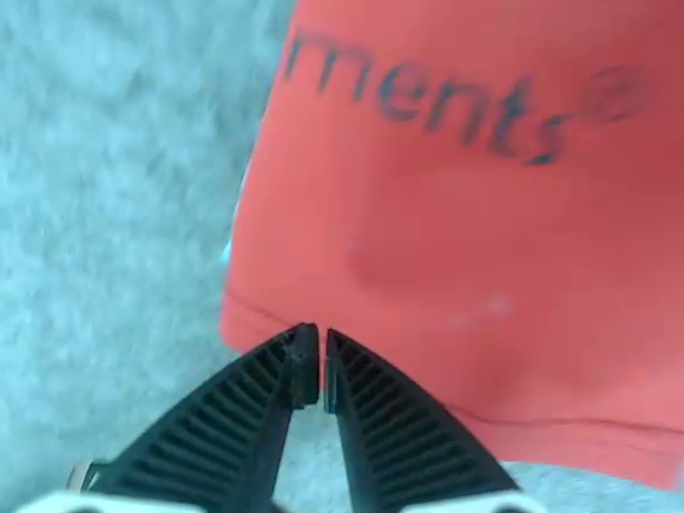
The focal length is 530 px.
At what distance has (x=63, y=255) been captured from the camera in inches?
8.68

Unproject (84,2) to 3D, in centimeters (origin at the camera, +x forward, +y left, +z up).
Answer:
(18.0, 8.6, 8.5)

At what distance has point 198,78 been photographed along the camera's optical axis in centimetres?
18.8

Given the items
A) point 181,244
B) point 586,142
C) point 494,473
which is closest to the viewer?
point 494,473

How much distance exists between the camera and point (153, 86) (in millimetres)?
190

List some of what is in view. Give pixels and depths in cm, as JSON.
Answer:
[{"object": "red shirt", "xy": [485, 229], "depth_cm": 16.0}]

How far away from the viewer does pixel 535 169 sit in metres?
0.154

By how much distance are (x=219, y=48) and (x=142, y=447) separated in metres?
0.139

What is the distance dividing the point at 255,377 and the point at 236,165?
0.108m

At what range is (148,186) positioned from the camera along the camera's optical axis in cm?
20.6

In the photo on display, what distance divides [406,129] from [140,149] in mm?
104

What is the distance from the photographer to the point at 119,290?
0.742 ft

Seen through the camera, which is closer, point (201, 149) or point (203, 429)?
point (203, 429)

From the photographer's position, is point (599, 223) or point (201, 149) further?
point (201, 149)

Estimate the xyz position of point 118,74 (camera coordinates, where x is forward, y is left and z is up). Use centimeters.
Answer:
(18.9, 7.8, 6.4)

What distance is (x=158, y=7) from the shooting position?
0.587 ft

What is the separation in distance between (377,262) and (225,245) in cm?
7.5

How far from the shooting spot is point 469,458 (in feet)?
0.291
